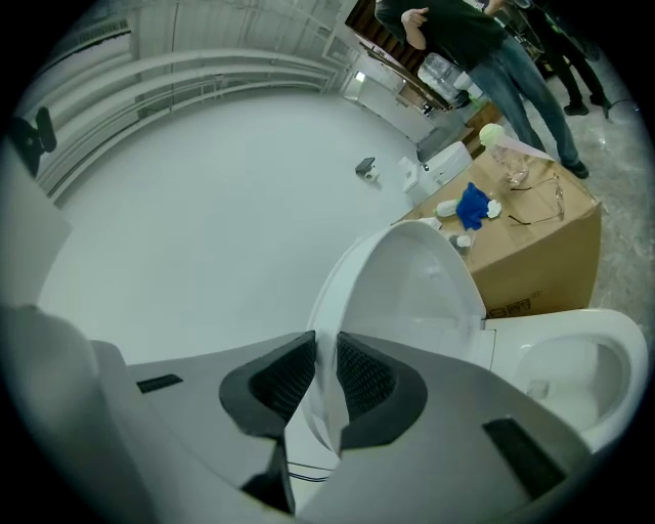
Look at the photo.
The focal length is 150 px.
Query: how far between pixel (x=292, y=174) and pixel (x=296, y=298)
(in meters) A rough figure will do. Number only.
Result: 0.68
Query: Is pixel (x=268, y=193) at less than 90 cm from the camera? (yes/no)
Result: yes
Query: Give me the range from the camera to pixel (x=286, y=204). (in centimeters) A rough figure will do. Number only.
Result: 70
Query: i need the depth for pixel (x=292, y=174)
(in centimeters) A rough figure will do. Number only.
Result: 80
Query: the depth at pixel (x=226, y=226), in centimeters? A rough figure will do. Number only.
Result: 54
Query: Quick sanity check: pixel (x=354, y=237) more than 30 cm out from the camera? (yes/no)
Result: yes
